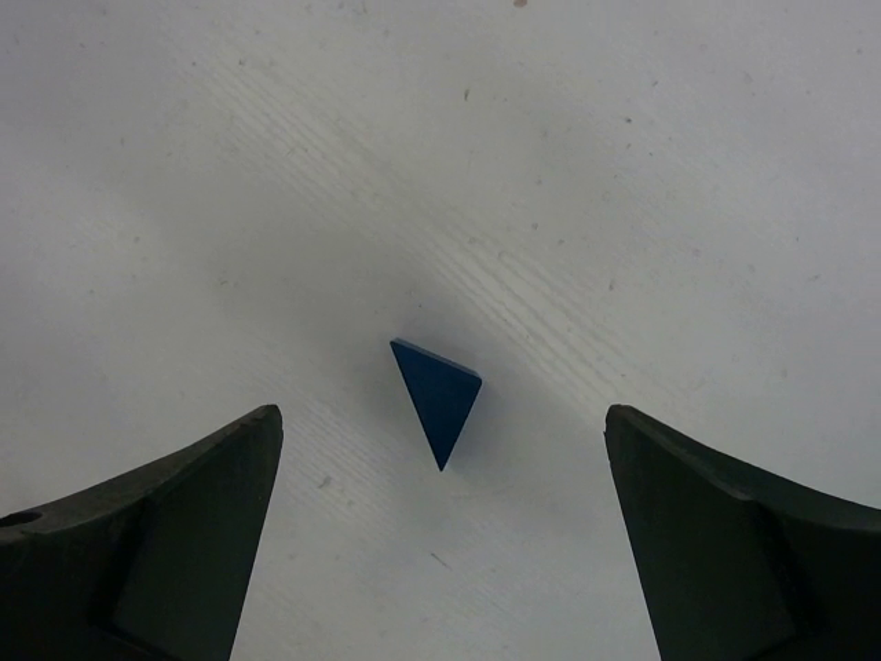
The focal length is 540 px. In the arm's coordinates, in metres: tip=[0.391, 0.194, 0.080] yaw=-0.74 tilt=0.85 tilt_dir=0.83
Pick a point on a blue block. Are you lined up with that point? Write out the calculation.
Blue block: pixel (442, 386)
Going straight down, the gripper lands at: (447, 380)
Gap right in the picture ≈ -0.002 m
Gap up in the picture ≈ -0.003 m
Picture right, in the arm's axes = (cos(yaw), sin(yaw)) = (cos(-0.74), sin(-0.74)) = (0.738, -0.674)
Picture up, in the arm's axes = (-sin(yaw), cos(yaw)) = (0.674, 0.738)
Move = gap right * picture right + gap up * picture up = -0.002 * (0.738, -0.674) + (-0.003) * (0.674, 0.738) = (-0.003, -0.001) m
Goal = tip + move = (0.391, 0.194) + (-0.003, -0.001) = (0.388, 0.193) m
Length of the move = sqrt((-0.003)^2 + (-0.001)^2) = 0.003 m
Lined up (within 0.02 m)? 0.003 < 0.02, so yes
